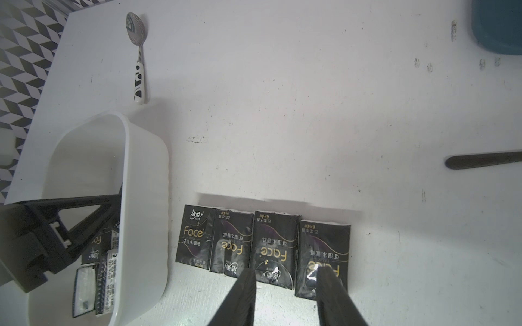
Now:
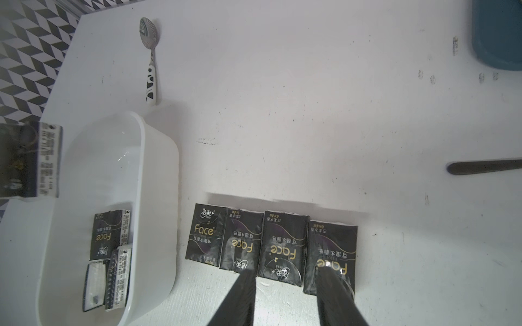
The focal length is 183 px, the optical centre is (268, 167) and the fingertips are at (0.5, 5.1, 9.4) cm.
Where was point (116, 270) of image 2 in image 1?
[105, 275]
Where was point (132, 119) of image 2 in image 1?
[116, 119]
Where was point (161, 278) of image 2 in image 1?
[153, 281]
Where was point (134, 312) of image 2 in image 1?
[124, 315]
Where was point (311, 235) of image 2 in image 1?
[302, 236]
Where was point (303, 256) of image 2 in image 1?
[294, 258]
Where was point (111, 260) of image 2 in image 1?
[101, 265]
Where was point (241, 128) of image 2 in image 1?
[231, 125]
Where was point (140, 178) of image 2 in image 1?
[124, 180]
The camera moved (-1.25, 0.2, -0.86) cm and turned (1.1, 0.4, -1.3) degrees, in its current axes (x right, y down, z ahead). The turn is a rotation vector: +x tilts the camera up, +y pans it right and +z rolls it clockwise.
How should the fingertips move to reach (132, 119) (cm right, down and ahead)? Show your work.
In image 1: (116, 119)
Lens distortion: small
Without the rotation = (116, 119) rotated by (-1.1, -0.4, 1.3) degrees = (116, 119)
Parallax in x = 116 - 132 = -16 px
Pixels from centre = 116 - 268 = -152 px
Depth = (focal length · move right - pixels from centre · move ahead) / parallax = (183 · (-1.25) - (-152) · (-0.86)) / (-16) = (-228.75 - 130.72) / (-16) = -359.47 / (-16) = 22.5 cm
Right of the camera ≈ -16.9 cm
Down from the camera ≈ -5.5 cm
From the fingertips = (right, down, depth) - fingertips = (-16.9, -5.5, 22.5) - (0.5, 5.1, 9.4) = (-17.4, -10.6, 13.1) cm
Would closing now pinch that exact spot? no
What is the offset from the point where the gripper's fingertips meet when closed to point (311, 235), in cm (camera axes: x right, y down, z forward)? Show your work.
In image 1: (302, 236)
Lens distortion: small
Without the rotation = (302, 236) rotated by (-1.1, -0.4, 1.3) degrees = (299, 241)
Parallax in x = 299 - 311 = -12 px
Pixels from centre = 299 - 268 = 31 px
Depth = (focal length · move right - pixels from centre · move ahead) / parallax = (183 · (-1.25) - 31 · (-0.86)) / (-12) = (-228.75 - (-26.66)) / (-12) = -202.09 / (-12) = 16.8 cm
Right of the camera ≈ 3.9 cm
Down from the camera ≈ 5.8 cm
From the fingertips = (right, down, depth) - fingertips = (3.9, 5.8, 16.8) - (0.5, 5.1, 9.4) = (3.4, 0.7, 7.4) cm
Would closing now pinch that exact spot? no
